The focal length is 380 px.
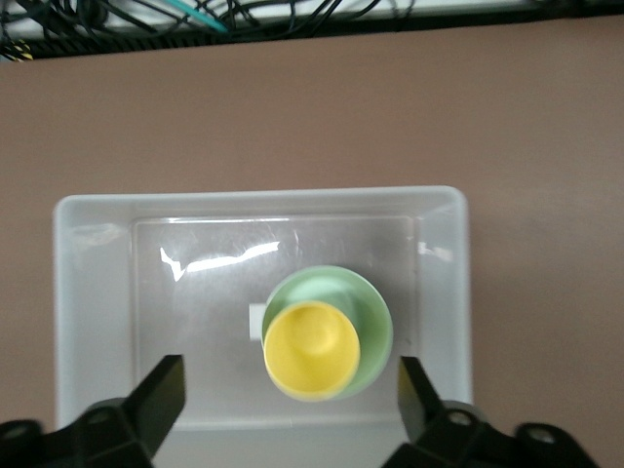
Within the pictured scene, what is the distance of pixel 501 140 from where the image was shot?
1.278 feet

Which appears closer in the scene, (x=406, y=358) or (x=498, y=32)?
(x=406, y=358)

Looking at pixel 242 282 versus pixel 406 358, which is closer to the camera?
pixel 406 358

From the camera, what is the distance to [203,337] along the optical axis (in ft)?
1.26

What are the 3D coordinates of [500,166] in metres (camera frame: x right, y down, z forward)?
(0.192, -0.075, 0.389)

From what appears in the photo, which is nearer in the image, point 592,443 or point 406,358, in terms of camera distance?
point 406,358

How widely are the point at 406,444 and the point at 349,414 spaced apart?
0.32 m

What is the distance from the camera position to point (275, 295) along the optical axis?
1.135 feet

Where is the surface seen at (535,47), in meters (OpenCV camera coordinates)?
(0.231, -0.200, 0.391)

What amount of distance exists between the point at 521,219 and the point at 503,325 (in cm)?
11.0

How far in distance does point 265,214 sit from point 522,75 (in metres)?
0.30

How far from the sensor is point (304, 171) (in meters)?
0.39

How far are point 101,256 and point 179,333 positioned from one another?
108mm

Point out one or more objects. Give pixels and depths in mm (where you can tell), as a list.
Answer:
- bowl (375, 312): 341 mm
- box (258, 195): 292 mm
- small white label (255, 320)
- cup (312, 349): 314 mm

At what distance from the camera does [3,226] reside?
0.39 metres

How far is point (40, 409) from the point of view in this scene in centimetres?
38.3

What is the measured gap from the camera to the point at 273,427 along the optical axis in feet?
1.25

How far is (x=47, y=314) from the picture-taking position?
385mm
